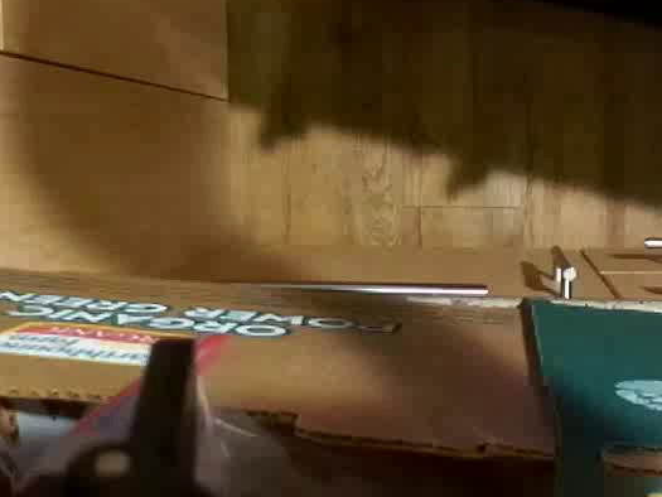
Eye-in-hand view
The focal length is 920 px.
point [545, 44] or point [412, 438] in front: point [412, 438]
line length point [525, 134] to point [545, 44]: 136 millimetres
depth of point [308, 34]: 1478 millimetres
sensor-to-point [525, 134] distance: 1441 millimetres
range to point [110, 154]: 981 millimetres
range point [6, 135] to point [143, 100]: 355 millimetres
